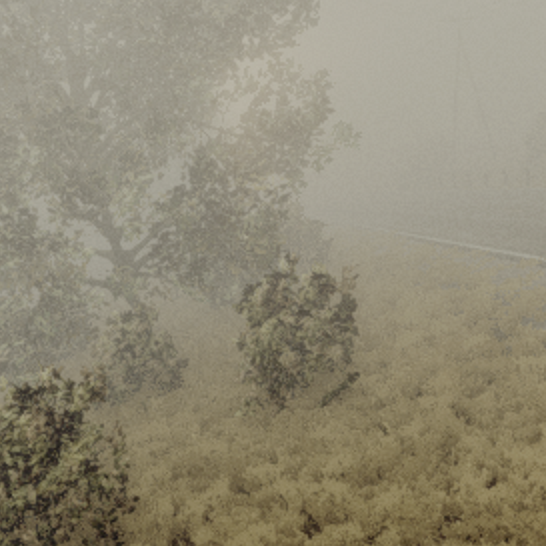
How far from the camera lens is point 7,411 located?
8.83m

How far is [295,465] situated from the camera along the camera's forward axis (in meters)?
11.0

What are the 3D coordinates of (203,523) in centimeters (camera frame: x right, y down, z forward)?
(-112, 407, 979)

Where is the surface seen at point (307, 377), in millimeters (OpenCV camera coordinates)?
(646, 2208, 13230)

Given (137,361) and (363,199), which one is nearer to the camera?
(137,361)

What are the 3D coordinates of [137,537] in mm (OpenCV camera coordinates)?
(-2124, 4172, 9342)

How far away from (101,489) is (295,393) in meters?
6.45

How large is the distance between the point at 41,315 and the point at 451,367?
12499 mm

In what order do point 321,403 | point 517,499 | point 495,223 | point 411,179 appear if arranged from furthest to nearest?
point 411,179 → point 495,223 → point 321,403 → point 517,499

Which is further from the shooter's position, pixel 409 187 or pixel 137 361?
pixel 409 187

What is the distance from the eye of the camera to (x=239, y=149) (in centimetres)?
2326

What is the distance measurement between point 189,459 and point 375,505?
4000 mm

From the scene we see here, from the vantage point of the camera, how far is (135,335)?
56.1ft

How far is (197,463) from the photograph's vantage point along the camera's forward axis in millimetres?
11487

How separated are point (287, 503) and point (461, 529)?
127 inches

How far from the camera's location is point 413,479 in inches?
373

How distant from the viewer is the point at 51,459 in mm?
8761

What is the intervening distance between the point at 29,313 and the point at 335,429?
12501mm

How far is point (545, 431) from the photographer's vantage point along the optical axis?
962cm

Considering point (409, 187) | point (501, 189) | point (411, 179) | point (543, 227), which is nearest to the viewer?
point (543, 227)

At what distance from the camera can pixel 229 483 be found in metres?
10.3

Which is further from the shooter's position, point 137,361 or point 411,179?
point 411,179
